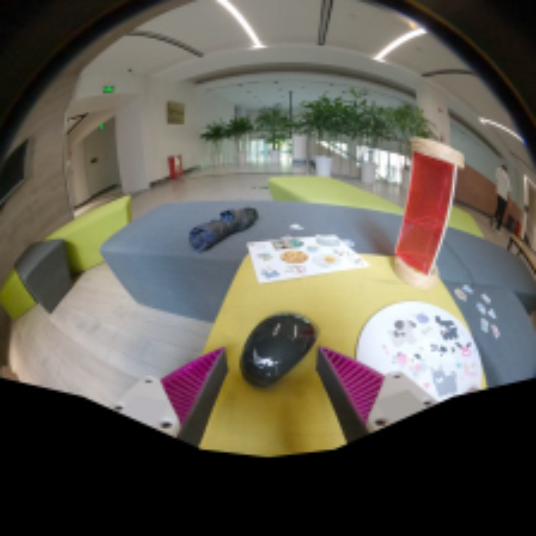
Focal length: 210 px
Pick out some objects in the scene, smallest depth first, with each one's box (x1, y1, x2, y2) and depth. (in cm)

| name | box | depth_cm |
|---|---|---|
| black computer mouse | [242, 313, 318, 388] | 20.0 |
| red transparent cylinder | [395, 151, 457, 275] | 23.1 |
| white sticker sheet | [246, 234, 368, 282] | 38.4 |
| green upholstered bench | [268, 175, 483, 237] | 107.8 |
| framed picture | [168, 100, 184, 124] | 375.7 |
| red fire extinguisher box | [168, 156, 184, 179] | 437.2 |
| green potted plant | [254, 105, 292, 163] | 476.4 |
| green potted plant | [227, 117, 254, 163] | 494.7 |
| green potted plant | [201, 120, 227, 165] | 511.1 |

